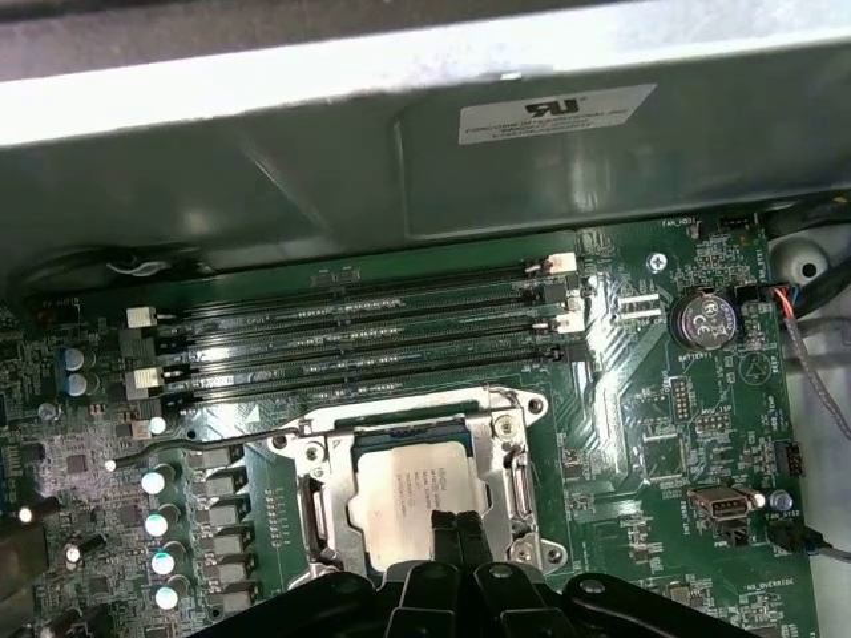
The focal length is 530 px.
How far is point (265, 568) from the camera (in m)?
0.191
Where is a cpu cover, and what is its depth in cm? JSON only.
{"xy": [512, 471], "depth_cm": 18.7}
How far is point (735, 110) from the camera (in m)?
0.095
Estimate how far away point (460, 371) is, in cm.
19.2
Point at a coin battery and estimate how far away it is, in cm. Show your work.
Position in the image: (704, 320)
Edges: (671, 330), (735, 311)
Size in the image = sqrt((735 - 671)**2 + (330 - 311)**2) = 67 px
True size ~ 2.4 cm
Distance from the camera = focal length * true size / size in the image = 530 * 2.4 / 67 = 19.0 cm
